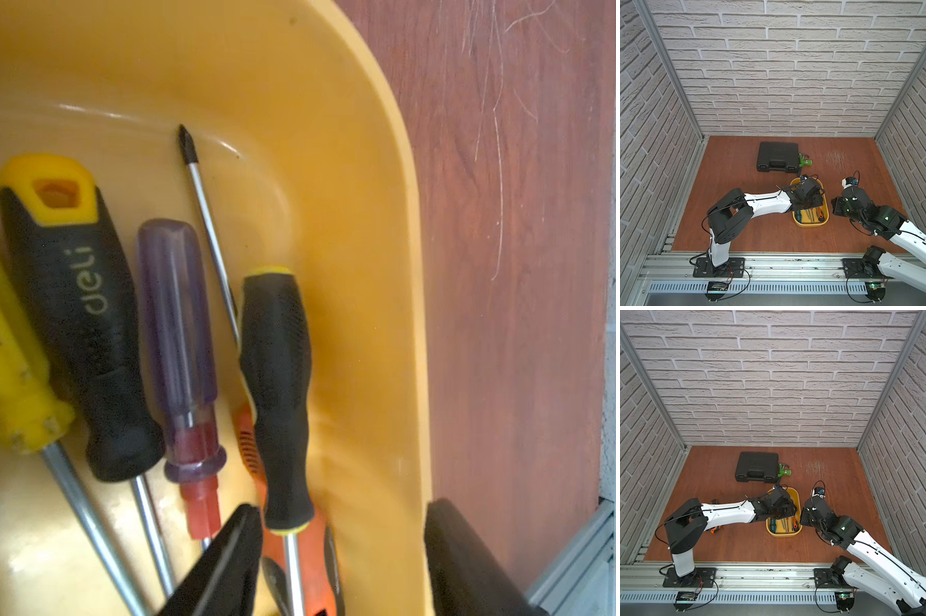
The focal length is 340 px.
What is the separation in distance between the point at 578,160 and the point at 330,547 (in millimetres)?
380

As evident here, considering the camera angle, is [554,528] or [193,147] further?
[554,528]

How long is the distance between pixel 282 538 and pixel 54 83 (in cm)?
15.4

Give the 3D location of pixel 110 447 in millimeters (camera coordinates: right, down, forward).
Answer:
(-55, 37, 105)

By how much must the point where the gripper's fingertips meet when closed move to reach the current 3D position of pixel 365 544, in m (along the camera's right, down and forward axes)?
(0.012, 0.038, 0.044)

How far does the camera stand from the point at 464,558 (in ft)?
0.22

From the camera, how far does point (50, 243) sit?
0.315ft

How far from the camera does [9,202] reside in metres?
0.10

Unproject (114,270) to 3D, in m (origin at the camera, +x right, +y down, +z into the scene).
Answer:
(-0.053, -0.010, 0.104)

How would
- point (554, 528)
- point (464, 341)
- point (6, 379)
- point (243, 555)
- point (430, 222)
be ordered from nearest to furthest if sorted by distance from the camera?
point (243, 555), point (6, 379), point (430, 222), point (464, 341), point (554, 528)

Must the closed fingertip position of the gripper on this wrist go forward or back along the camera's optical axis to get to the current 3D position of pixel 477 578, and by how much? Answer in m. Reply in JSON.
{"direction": "back", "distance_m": 0.033}

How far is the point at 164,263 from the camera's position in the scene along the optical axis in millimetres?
113

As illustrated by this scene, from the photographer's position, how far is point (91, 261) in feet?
0.33

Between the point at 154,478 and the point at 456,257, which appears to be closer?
the point at 154,478

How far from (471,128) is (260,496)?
23.6 cm

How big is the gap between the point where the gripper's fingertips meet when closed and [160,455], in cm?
6.1

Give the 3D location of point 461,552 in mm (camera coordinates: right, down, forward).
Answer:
(32, 48, 67)

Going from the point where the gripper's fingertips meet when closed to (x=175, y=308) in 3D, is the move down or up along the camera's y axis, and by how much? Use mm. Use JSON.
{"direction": "up", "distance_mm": 52}

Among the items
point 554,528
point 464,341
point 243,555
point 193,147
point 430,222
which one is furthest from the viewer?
point 554,528

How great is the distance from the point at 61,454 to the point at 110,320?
1.63 inches

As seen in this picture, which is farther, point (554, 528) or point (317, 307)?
point (554, 528)

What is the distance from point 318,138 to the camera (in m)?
0.11

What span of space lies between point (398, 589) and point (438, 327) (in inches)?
5.17

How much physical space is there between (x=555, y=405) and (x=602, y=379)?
0.408ft

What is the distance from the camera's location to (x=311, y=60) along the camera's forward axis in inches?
3.68

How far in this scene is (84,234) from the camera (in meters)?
0.10

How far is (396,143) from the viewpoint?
0.10 meters
